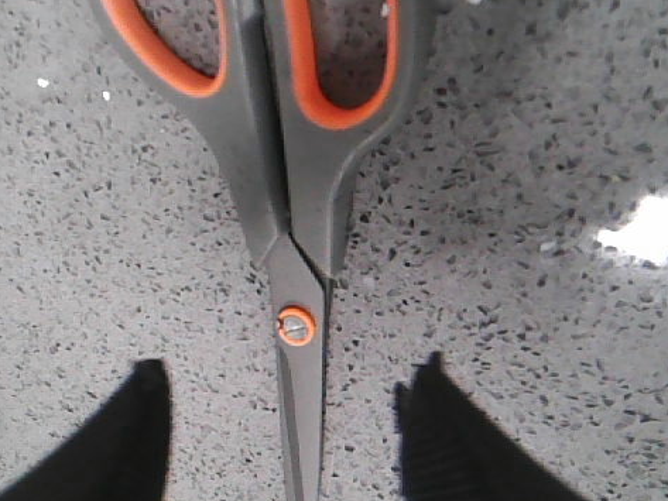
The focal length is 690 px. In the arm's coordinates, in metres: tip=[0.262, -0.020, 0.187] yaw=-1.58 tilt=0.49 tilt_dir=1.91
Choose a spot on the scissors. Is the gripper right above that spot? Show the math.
Scissors: pixel (290, 147)
Spot straight below the gripper: (404, 242)
Gap right in the image ≈ -0.027 m
Gap up in the image ≈ 0.023 m
Image right, in the arm's axes = (cos(yaw), sin(yaw)) = (cos(-1.58), sin(-1.58)) = (-0.009, -1.000)
Image up, in the arm's axes = (-sin(yaw), cos(yaw)) = (1.000, -0.009)
Move = gap right × image right + gap up × image up = -0.027 × (-0.009, -1.000) + 0.023 × (1.000, -0.009) = (0.023, 0.027) m
Goal = tip + move = (0.262, -0.020) + (0.023, 0.027) = (0.285, 0.007) m
Distance to move = √(0.023² + 0.027²) = 0.035 m
Lined up (within 0.02 m)? 0.035 ≥ 0.02, so no
